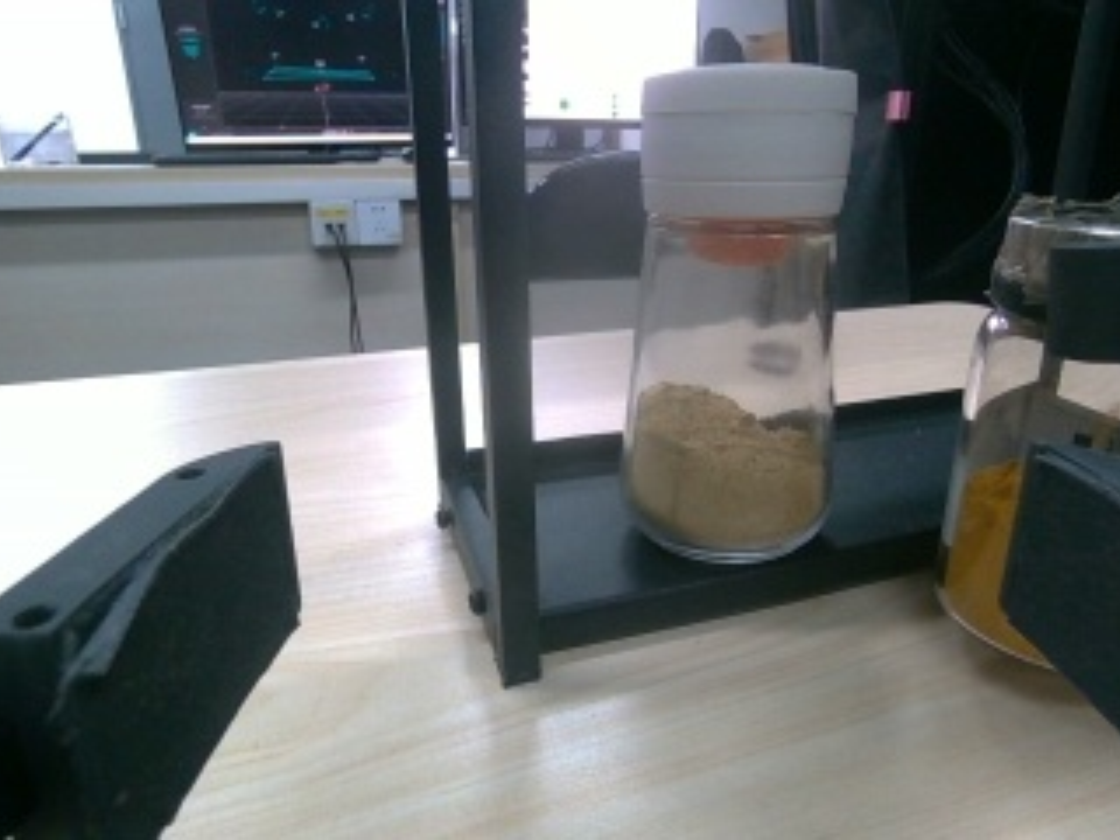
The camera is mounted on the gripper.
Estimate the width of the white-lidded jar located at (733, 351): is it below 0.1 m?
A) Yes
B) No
A)
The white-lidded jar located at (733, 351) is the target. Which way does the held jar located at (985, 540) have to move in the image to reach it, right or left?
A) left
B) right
A)
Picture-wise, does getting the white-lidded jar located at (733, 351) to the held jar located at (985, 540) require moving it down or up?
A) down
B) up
A)
